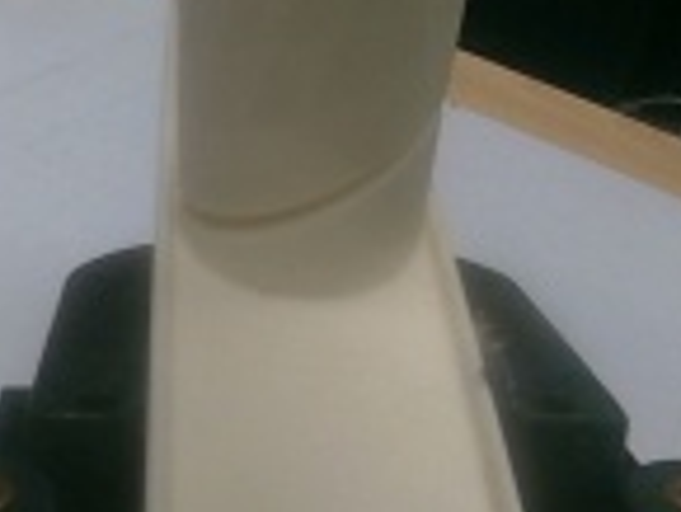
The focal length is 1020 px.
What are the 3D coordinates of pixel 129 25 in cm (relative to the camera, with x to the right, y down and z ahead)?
(-8.7, -9.3, 41.0)

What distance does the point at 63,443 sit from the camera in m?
0.08

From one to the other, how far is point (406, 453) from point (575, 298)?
9.88 inches

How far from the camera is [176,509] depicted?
0.08 metres

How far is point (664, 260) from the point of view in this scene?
35.5 cm

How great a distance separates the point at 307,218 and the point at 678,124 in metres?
1.70

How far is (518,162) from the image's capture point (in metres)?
0.39

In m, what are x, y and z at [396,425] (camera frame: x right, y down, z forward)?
(0.004, 0.014, 0.084)

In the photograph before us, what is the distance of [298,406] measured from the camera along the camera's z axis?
0.09m

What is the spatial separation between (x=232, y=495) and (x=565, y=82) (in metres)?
1.78

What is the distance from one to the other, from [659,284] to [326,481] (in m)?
0.28

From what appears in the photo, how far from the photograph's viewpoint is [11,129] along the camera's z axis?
329 millimetres

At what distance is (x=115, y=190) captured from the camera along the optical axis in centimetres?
31.4

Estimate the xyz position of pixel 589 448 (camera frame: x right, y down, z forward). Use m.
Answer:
(0.019, 0.015, 0.083)

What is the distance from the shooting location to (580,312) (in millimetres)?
319

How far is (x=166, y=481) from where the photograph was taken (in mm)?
78
